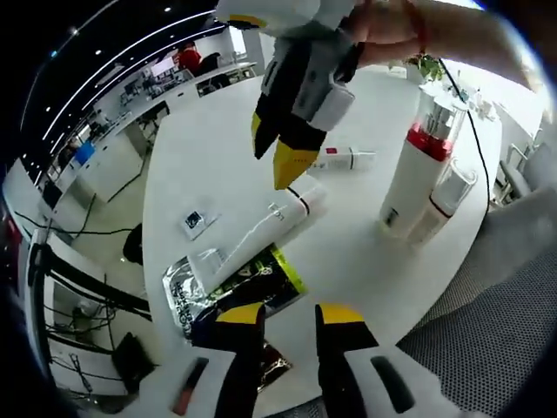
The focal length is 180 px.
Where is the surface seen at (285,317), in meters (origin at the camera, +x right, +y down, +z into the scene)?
(-0.002, 0.096, 0.164)

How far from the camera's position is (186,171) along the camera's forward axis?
0.330 metres

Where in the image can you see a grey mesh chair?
[487, 313]

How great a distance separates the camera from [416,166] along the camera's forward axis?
117mm

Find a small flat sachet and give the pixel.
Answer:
[193,220]

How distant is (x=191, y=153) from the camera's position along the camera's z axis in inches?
14.71

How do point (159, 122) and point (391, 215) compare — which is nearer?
point (391, 215)

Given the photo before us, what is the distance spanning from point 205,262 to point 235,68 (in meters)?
2.605

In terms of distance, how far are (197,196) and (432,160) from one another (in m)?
0.315

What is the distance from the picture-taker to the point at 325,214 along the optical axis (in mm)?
225

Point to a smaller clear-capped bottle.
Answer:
(442,207)

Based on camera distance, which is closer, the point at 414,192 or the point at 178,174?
the point at 414,192

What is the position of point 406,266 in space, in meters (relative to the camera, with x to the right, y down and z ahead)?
(0.134, 0.052, 0.170)

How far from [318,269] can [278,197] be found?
3.67 inches

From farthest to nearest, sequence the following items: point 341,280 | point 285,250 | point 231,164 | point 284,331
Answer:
1. point 231,164
2. point 285,250
3. point 341,280
4. point 284,331

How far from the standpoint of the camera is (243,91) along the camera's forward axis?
62.7cm

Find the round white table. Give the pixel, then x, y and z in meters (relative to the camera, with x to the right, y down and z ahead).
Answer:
(218, 148), at (-0.150, -0.156, 0.359)

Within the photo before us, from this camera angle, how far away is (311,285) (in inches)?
7.06

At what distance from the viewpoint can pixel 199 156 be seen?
35.7cm

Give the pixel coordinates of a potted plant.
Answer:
[426,65]

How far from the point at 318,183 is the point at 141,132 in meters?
3.479

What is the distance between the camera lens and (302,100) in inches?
3.99

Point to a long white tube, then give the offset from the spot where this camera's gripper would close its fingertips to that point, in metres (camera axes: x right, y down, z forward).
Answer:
(261,239), offset (-0.025, -0.029, 0.074)
